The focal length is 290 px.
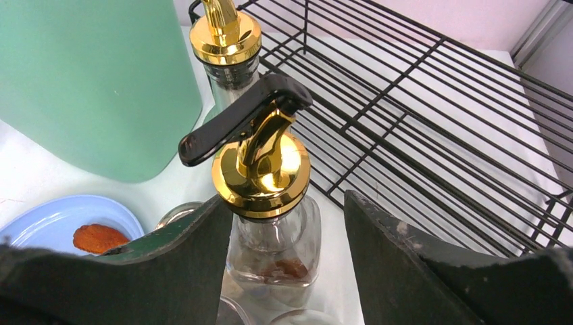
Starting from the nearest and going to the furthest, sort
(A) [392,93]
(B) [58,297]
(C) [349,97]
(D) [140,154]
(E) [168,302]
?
(B) [58,297], (E) [168,302], (D) [140,154], (C) [349,97], (A) [392,93]

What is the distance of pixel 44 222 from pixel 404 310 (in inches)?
17.10

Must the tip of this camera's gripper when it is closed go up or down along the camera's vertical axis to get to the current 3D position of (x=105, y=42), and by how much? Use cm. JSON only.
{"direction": "up", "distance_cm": 11.8}

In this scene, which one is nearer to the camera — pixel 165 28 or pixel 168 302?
pixel 168 302

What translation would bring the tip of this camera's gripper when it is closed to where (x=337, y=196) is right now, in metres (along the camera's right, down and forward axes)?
(0.063, 0.024, 0.228)

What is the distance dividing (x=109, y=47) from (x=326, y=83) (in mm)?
297

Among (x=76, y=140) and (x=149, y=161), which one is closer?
(x=76, y=140)

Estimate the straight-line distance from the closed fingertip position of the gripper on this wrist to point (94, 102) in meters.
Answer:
0.22

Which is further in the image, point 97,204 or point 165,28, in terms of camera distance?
point 97,204

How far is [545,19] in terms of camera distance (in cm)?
48.1

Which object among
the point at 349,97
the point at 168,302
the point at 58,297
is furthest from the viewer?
the point at 349,97

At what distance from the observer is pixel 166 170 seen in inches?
15.81

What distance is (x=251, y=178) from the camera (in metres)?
0.10

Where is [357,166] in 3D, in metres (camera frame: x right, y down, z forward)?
(0.093, 0.003, 0.394)

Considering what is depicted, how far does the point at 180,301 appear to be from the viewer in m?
0.08

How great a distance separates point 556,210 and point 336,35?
1.315 ft

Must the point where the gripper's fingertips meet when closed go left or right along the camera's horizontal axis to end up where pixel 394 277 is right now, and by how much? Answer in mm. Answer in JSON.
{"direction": "right", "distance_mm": 29}

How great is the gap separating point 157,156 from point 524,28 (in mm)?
644

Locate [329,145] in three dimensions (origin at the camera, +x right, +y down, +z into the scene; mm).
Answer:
(58, -26, 415)

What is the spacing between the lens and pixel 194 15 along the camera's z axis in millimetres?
315

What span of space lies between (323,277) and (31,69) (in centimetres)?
32.5

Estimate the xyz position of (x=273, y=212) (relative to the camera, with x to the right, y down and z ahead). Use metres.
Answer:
(-0.005, 0.017, 0.100)

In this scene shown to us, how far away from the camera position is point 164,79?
332mm

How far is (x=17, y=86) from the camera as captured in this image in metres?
0.22

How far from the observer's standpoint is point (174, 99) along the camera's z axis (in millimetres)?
364

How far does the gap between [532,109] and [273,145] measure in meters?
0.43

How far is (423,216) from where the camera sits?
0.36 m
